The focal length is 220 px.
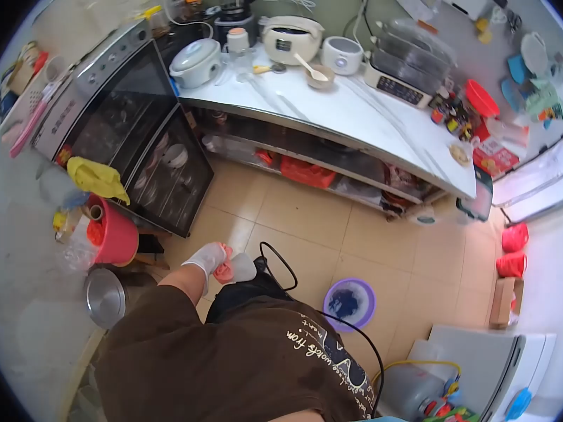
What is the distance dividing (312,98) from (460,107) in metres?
0.788

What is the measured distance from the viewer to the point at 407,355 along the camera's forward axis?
1092 mm

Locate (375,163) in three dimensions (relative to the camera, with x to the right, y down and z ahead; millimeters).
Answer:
(511, -260, 1081)

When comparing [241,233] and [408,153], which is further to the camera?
[241,233]

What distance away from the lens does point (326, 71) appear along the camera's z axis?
0.785 metres

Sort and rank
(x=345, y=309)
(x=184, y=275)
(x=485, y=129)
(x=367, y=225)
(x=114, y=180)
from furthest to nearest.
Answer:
(x=367, y=225) → (x=345, y=309) → (x=485, y=129) → (x=114, y=180) → (x=184, y=275)

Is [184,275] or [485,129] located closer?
[184,275]

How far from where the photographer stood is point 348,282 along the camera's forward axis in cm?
126.7

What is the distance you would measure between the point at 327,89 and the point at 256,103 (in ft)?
1.008

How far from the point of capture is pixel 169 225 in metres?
1.197

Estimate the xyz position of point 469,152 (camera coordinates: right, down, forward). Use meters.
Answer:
(0.892, -0.288, 0.710)

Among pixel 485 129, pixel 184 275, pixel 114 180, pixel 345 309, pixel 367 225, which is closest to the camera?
pixel 184 275

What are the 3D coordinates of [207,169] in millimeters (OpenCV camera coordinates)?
(-510, -284, 1412)

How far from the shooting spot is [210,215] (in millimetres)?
1469

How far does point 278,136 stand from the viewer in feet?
3.634

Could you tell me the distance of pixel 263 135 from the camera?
1.125 meters

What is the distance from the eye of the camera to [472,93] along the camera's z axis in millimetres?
596

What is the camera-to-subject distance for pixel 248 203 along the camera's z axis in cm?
148.7

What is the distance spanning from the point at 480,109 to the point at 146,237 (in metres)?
2.004

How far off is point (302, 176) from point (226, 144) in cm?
54.8

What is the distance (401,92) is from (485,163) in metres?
0.662

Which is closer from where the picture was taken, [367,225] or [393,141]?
[393,141]

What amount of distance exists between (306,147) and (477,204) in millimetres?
995
